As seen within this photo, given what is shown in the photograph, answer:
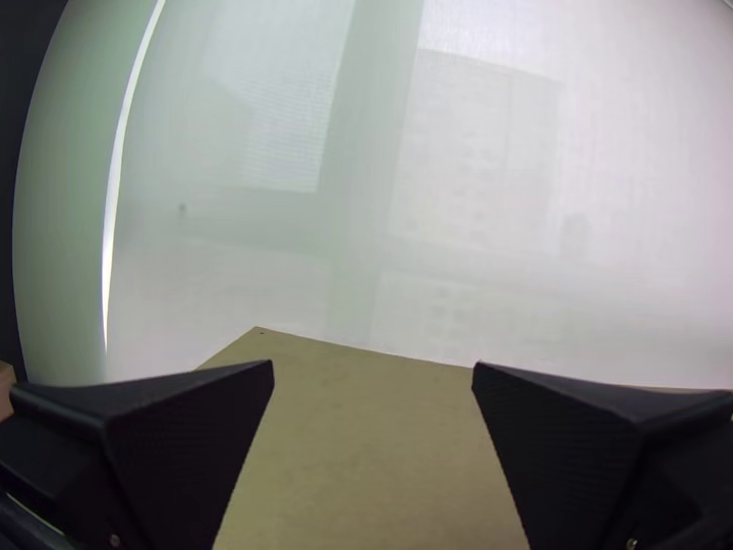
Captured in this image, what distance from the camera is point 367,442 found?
32.4cm

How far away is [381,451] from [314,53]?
599 mm

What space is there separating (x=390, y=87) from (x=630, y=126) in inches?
18.43

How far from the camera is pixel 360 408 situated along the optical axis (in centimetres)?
38.9

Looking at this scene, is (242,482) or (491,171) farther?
(491,171)

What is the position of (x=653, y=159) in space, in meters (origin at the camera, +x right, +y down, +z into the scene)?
(0.562, -0.232, 0.493)

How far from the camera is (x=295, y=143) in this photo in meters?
0.542

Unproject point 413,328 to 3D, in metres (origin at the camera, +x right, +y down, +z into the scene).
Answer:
(0.078, 0.088, 0.574)

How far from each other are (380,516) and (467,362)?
39.2 centimetres

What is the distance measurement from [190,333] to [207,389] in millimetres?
623

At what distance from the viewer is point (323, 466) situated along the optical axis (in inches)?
10.83

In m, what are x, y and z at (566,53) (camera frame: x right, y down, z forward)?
(0.369, -0.417, 0.480)

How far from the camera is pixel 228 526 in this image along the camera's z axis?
0.603ft

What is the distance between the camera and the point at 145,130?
555 mm

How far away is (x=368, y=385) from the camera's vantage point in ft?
1.473

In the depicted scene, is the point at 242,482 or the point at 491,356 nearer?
the point at 242,482

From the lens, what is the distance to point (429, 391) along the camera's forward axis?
45.5cm

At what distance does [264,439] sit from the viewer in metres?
0.298

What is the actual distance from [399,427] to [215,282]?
41.1 centimetres

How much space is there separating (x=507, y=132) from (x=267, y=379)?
56.0 centimetres
